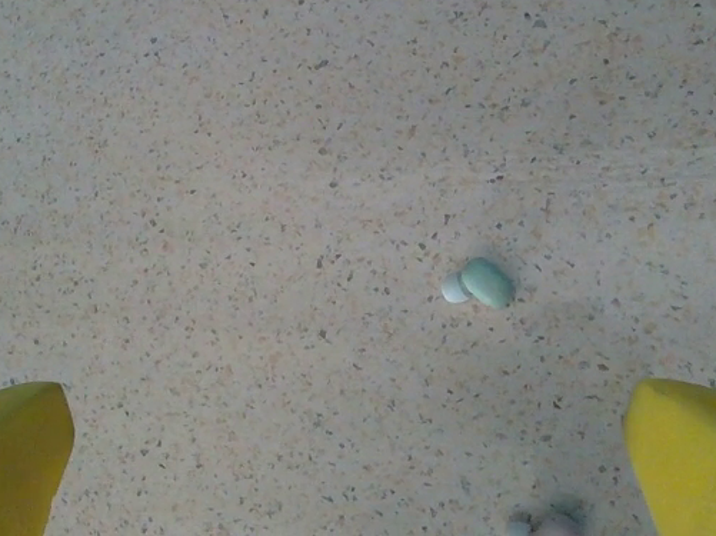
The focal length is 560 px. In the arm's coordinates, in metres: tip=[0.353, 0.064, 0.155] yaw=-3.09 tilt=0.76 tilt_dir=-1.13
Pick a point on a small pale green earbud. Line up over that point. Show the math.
Small pale green earbud: pixel (479, 282)
Where the gripper would land: (469, 364)
Gap right in the image ≈ 0.008 m
Gap up in the image ≈ 0.032 m
Image right, in the arm's axes = (cos(yaw), sin(yaw)) = (cos(-3.09), sin(-3.09)) = (-0.999, -0.052)
Image up, in the arm's axes = (-sin(yaw), cos(yaw)) = (0.052, -0.999)
Move = gap right · image right + gap up · image up = 0.008 · (-0.999, -0.052) + 0.032 · (0.052, -0.999) = (-0.006, -0.032) m
Target = tip + move = (0.353, 0.064) + (-0.006, -0.032) = (0.347, 0.032) m
Length of the move = √((-0.006)² + (-0.032)²) = 0.033 m
Lined up before moving (within 0.02 m)? 0.033 ≥ 0.02, so no
